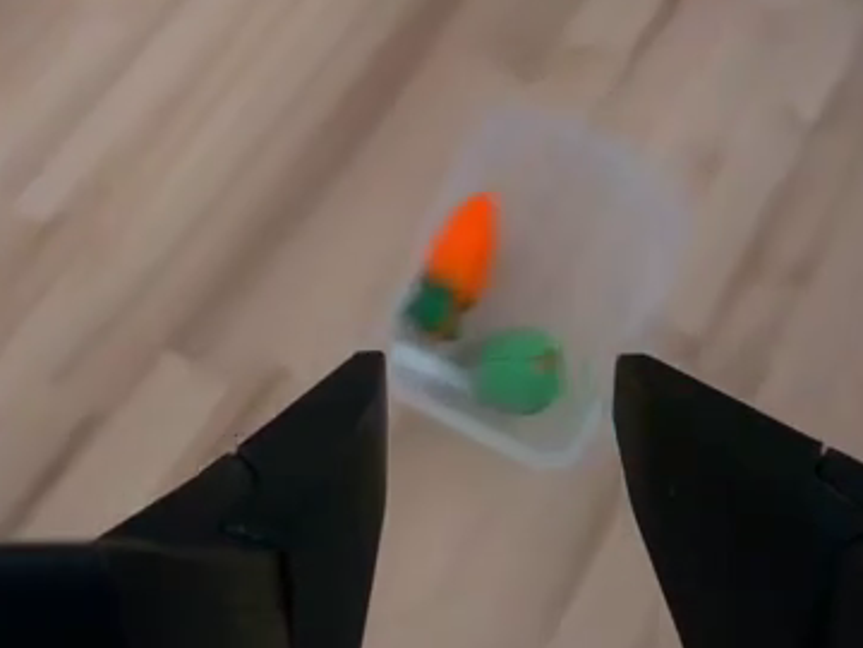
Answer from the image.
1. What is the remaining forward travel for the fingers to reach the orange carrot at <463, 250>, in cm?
31.8
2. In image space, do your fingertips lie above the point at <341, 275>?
no
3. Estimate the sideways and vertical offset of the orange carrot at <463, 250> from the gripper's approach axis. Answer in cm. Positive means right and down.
0.5, 8.8
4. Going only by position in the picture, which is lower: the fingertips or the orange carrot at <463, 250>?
the fingertips
